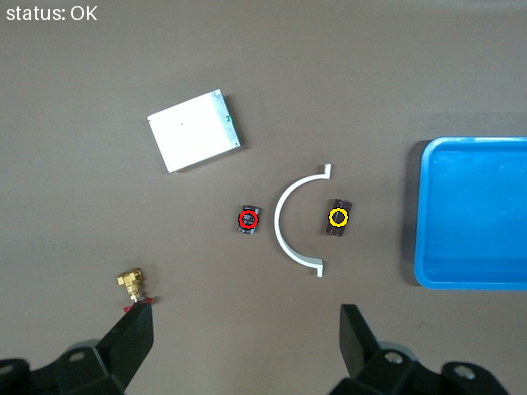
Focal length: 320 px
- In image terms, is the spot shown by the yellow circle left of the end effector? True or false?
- False
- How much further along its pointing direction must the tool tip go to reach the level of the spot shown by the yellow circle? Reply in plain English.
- 389 millimeters ahead.
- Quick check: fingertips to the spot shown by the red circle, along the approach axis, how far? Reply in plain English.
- 392 millimeters along the approach axis.
